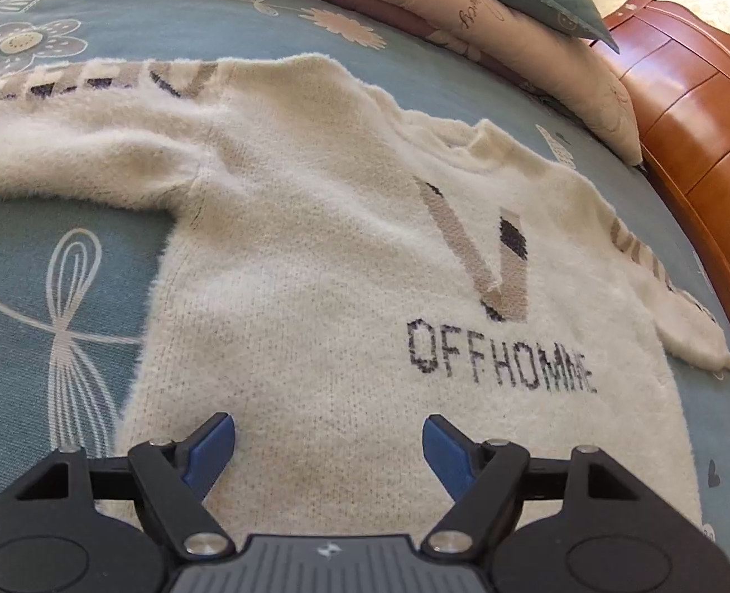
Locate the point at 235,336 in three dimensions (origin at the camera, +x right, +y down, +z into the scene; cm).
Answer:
(-5.6, 1.7, 17.5)

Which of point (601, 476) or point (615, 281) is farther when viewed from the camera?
point (615, 281)

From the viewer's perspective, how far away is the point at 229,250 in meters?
0.21

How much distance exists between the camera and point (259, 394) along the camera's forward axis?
0.17 m

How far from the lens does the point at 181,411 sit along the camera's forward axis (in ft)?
0.48

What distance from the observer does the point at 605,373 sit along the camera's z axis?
0.28 m

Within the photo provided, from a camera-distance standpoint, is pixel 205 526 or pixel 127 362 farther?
pixel 127 362

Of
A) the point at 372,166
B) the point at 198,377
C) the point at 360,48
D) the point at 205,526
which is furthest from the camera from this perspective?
the point at 360,48

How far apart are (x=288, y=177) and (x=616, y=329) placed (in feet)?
0.99

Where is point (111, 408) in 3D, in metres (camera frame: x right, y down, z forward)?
(-0.103, 0.045, 0.143)

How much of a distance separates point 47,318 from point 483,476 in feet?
0.60

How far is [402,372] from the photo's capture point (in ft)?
0.68

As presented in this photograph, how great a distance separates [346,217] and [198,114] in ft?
0.41

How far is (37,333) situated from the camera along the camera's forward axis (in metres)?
0.14

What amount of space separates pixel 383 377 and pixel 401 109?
32.9cm

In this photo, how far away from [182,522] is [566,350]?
10.84 inches

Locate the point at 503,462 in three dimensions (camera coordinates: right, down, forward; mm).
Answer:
(34, 39, 91)

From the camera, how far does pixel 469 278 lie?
27.2 centimetres

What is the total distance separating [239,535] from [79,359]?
0.329ft

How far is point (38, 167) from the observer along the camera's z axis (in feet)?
0.55

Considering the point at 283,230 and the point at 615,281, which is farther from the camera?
the point at 615,281

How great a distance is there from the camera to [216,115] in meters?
0.25

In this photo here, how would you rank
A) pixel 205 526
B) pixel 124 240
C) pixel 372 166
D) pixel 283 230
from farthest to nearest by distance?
pixel 372 166, pixel 283 230, pixel 124 240, pixel 205 526
